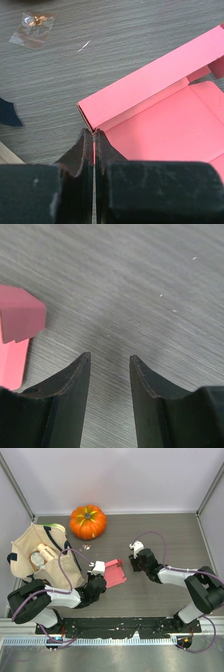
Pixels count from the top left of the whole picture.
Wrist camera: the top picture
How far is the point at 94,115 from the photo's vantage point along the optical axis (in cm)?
13.4

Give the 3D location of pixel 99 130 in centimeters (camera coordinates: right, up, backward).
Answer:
(-1.0, -1.5, -14.5)

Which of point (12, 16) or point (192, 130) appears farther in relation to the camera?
point (12, 16)

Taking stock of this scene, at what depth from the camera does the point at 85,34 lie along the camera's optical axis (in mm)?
261

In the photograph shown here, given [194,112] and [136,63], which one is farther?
[136,63]

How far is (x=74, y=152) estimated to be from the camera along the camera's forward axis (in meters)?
0.096

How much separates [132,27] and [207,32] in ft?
0.447

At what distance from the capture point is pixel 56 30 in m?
0.268

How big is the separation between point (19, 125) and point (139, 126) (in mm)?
139

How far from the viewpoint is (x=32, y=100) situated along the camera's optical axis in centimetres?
22.8

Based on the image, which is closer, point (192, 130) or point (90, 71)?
point (192, 130)

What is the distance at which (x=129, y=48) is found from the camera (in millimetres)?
245

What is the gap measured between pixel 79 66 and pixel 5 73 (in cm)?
10.7

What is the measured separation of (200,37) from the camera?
14.3 cm

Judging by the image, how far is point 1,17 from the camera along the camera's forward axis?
289 millimetres

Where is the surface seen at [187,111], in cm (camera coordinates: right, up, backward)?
(8.2, 0.0, -20.4)

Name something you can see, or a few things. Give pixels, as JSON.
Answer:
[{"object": "small clear packet", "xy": [33, 29]}]

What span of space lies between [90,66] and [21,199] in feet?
0.733
